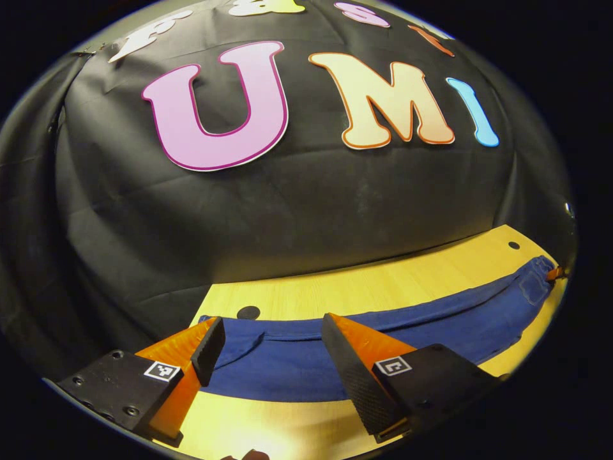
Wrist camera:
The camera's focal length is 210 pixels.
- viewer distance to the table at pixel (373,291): 17.8in
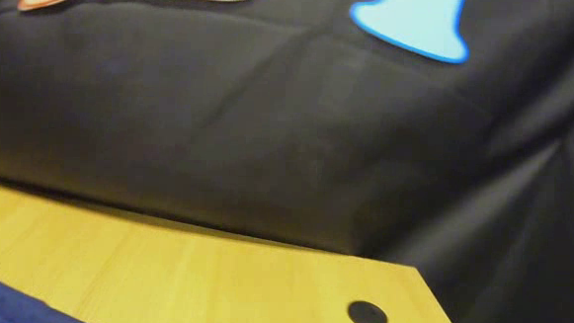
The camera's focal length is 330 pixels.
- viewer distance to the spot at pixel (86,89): 12.1in
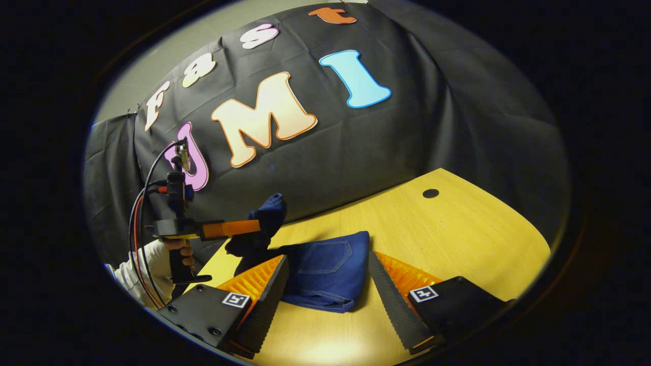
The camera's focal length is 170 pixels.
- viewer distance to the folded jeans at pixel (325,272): 11.9in
